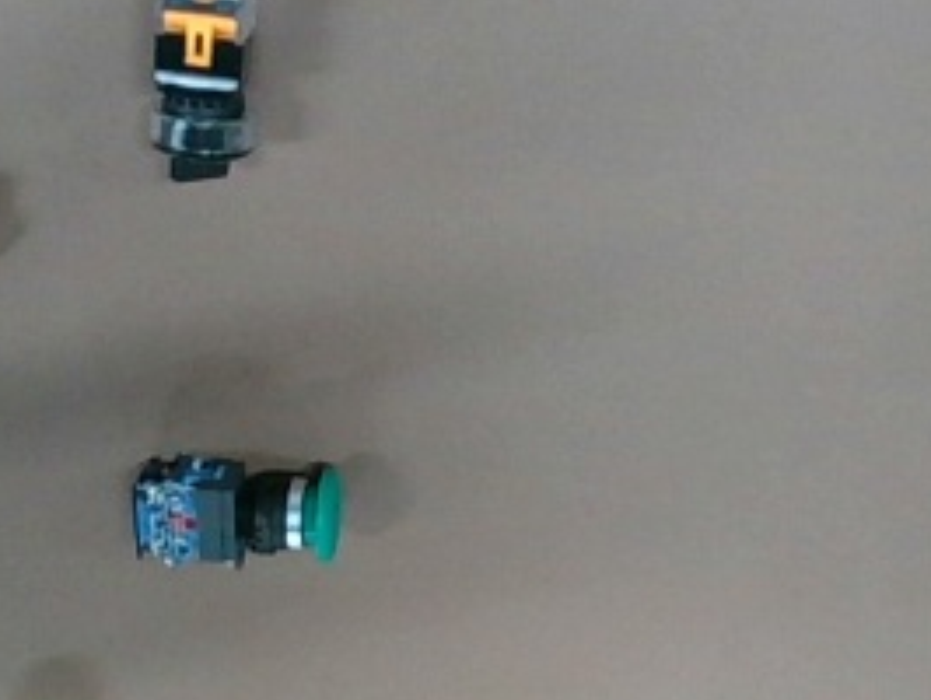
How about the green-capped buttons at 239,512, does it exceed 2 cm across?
Yes.
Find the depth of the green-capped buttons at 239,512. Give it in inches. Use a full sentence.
The estimated depth of the green-capped buttons at 239,512 from the camera is 20.9 in.
